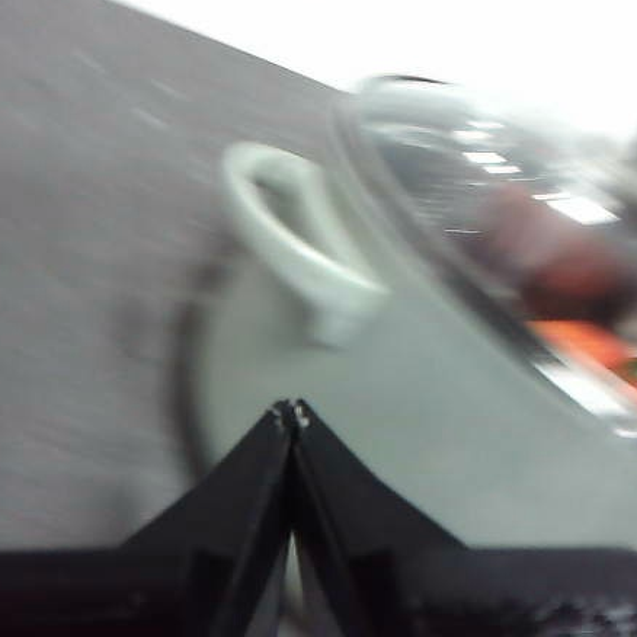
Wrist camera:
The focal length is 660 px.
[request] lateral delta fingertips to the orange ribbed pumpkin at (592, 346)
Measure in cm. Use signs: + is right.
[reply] +11.8
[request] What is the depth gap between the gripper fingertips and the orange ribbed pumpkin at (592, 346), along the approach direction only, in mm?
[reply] 121
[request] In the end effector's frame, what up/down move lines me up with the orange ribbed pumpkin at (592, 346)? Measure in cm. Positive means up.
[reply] -4.1
